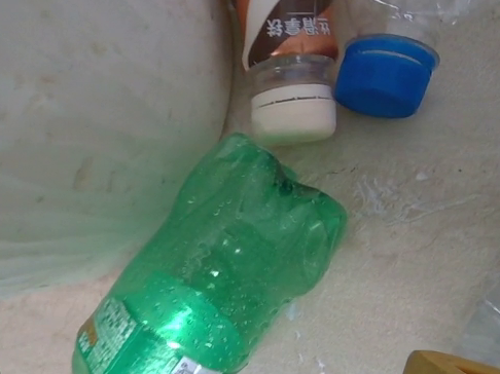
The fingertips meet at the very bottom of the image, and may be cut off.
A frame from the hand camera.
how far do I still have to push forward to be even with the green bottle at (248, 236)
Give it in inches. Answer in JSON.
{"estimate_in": 1.7}

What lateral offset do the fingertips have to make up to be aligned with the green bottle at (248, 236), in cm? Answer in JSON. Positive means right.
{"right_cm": 1.5}

